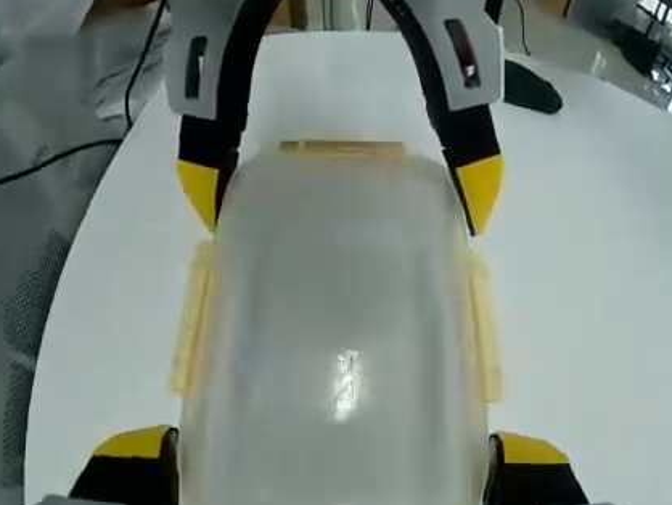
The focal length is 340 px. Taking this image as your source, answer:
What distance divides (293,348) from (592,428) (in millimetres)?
201

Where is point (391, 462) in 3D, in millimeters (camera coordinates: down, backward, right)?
(69, -95, 19)

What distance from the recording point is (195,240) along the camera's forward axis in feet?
0.740

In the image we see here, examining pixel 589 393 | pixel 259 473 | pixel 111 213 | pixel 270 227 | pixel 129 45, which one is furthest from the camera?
pixel 129 45

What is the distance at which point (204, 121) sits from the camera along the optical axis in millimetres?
126

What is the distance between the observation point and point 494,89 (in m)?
0.101

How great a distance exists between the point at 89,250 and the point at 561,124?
0.482 meters

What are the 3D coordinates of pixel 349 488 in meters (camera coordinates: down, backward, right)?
(0.076, -0.091, 0.005)

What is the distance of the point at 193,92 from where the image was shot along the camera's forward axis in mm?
119

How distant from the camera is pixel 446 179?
0.154 meters

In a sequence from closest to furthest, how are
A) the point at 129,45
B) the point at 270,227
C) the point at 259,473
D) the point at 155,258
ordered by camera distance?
the point at 259,473 < the point at 270,227 < the point at 155,258 < the point at 129,45

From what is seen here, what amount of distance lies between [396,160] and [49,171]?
327 millimetres

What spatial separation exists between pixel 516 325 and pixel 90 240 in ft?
1.069

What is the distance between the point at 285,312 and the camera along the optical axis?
0.400 feet

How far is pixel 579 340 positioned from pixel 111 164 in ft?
1.393

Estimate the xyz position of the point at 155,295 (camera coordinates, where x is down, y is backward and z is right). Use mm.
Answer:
(28, -204, -122)

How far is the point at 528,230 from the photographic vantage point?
225 mm

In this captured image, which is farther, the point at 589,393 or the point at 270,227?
the point at 589,393

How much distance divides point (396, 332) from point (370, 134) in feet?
0.672

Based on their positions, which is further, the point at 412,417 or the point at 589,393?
the point at 589,393

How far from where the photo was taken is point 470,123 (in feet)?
0.368

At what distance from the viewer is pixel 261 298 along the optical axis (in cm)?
12.4

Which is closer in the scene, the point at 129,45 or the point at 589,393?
the point at 589,393
